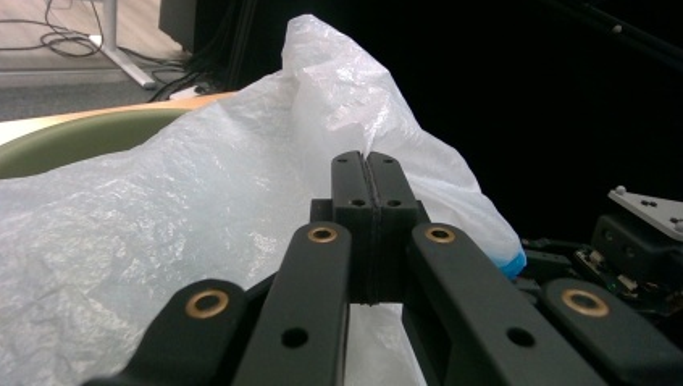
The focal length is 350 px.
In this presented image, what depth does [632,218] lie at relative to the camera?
23.3cm

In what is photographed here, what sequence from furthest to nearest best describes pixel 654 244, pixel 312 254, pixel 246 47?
pixel 246 47, pixel 654 244, pixel 312 254

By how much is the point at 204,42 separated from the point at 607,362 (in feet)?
6.579

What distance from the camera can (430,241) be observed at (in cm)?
7.3

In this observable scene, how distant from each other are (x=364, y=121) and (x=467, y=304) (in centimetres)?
9.7

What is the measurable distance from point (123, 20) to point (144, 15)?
20.3cm

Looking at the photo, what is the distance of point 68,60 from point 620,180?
2.211 metres

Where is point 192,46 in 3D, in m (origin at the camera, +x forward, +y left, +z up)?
(1.760, 0.751, 0.744)

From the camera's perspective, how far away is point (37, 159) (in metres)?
0.148

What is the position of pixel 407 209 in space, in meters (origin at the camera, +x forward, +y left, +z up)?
(0.084, -0.016, -0.004)

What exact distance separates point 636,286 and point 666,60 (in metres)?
0.918

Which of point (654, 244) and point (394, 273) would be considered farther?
point (654, 244)

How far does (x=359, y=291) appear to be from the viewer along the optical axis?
0.088m

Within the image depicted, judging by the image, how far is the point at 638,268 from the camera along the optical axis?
222mm

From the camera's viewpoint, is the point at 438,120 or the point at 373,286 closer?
the point at 373,286

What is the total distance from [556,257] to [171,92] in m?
1.858

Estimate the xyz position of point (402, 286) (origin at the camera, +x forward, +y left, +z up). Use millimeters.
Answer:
(87, -15, -23)

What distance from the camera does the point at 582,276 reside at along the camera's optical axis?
0.251 metres

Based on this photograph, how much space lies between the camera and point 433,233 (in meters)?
0.077

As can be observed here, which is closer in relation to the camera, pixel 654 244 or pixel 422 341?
pixel 422 341

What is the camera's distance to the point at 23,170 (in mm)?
143

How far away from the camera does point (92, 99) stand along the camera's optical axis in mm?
1482

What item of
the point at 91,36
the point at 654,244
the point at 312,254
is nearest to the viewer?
the point at 312,254
